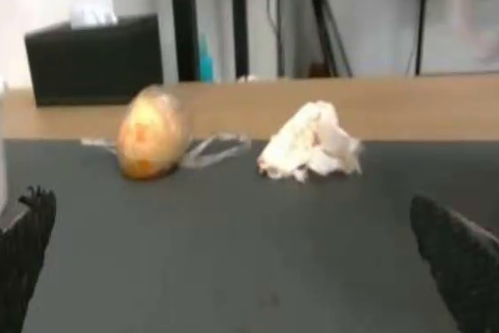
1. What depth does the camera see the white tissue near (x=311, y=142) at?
It's 44.4 centimeters away.
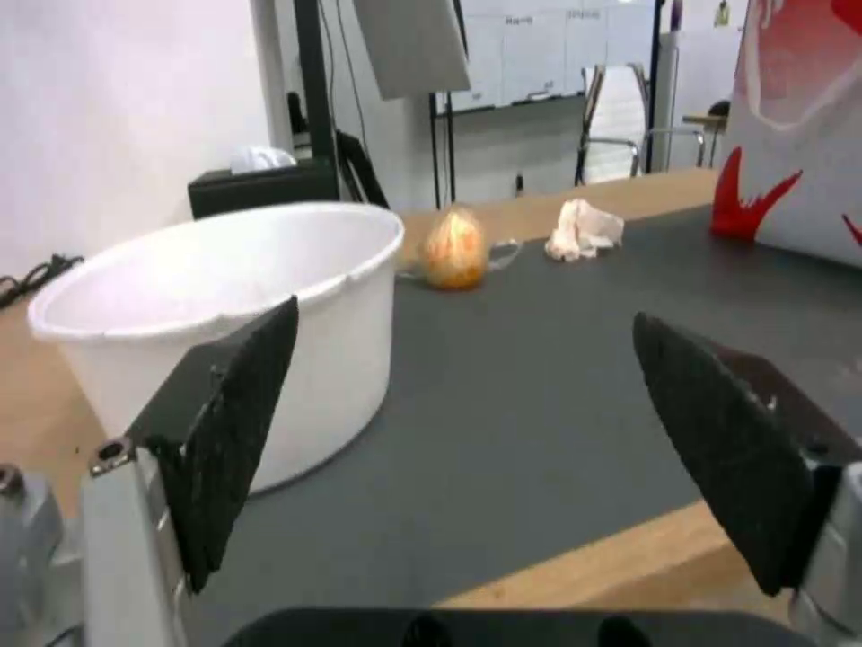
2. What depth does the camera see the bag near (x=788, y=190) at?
It's 44.4 centimeters away.
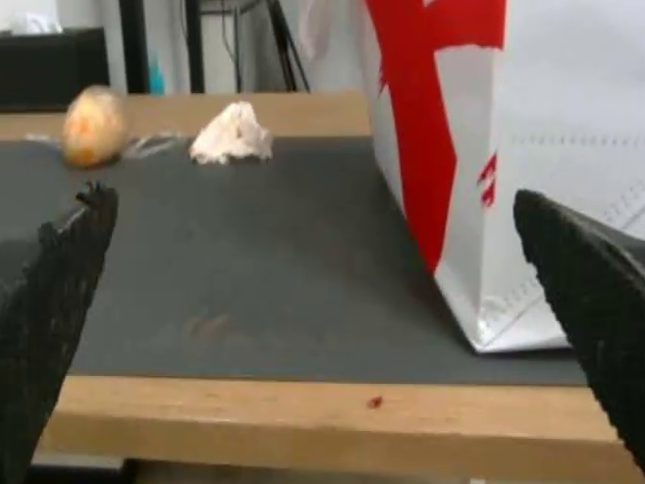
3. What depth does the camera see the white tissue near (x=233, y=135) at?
It's 59.4 centimeters away.
